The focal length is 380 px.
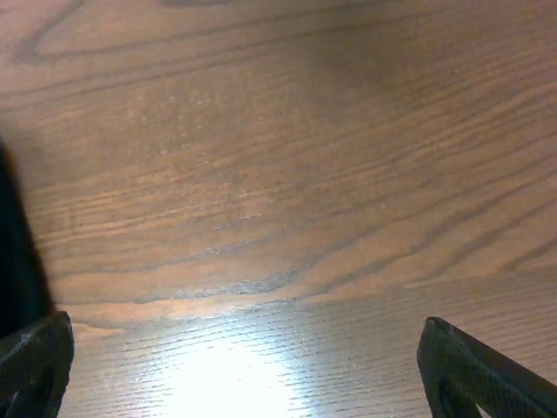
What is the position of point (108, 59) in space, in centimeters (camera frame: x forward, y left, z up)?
(29.4, 13.9, 12.2)

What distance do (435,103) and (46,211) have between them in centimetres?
31.4

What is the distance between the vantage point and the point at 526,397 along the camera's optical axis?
69 mm

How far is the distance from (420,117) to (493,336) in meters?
0.160

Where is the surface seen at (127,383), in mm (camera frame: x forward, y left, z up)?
(291, 121, -140)

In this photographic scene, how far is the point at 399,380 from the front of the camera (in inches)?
10.86

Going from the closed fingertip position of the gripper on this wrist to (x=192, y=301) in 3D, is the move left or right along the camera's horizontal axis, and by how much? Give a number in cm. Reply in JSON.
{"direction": "left", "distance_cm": 5.9}

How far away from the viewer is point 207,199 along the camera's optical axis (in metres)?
0.288

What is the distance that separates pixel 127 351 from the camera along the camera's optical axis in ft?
0.954

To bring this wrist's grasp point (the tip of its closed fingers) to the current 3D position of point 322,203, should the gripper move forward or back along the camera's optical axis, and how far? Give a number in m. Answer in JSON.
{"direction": "forward", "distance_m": 0.187}

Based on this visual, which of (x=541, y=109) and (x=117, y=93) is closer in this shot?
(x=541, y=109)

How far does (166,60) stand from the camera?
0.291 meters

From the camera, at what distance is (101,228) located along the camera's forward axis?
294 mm

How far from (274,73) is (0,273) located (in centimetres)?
27.4

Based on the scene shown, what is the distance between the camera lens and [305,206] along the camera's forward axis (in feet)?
0.925

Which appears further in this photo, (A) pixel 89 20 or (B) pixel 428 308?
(A) pixel 89 20

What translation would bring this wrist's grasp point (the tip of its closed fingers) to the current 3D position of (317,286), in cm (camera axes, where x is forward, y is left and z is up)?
(18.6, -3.6, -2.2)

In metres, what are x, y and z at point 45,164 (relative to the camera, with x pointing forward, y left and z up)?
(0.298, 0.195, 0.037)

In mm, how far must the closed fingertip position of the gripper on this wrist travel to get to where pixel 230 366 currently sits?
210

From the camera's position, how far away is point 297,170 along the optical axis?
0.283m

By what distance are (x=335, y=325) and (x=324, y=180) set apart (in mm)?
106

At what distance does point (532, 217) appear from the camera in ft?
0.888

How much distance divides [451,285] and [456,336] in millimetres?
201

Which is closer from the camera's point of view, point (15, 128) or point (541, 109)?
point (541, 109)

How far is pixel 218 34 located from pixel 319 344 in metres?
0.247
